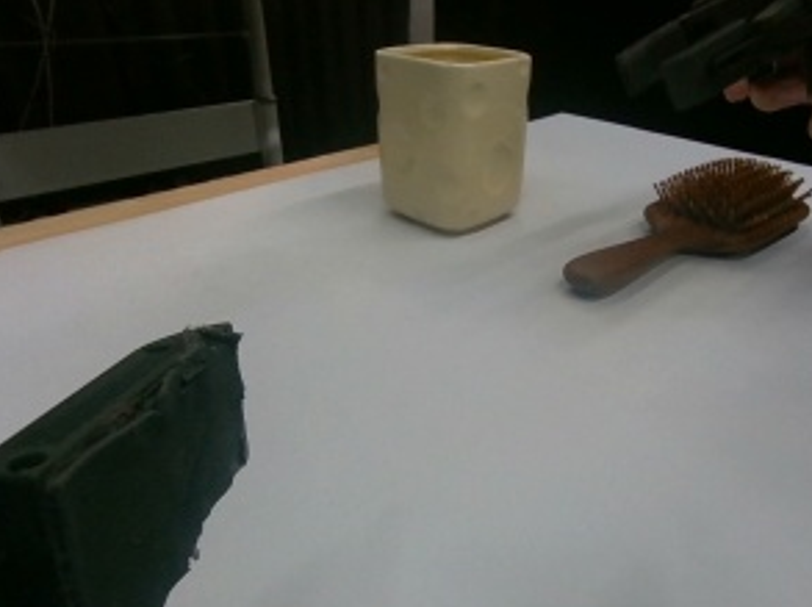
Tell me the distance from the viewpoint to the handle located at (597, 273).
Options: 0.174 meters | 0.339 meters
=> 0.339 meters
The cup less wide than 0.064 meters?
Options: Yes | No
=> No
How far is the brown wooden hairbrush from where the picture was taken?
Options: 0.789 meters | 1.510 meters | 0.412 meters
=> 0.412 meters
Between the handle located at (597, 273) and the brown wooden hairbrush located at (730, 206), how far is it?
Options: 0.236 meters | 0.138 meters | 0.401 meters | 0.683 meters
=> 0.138 meters
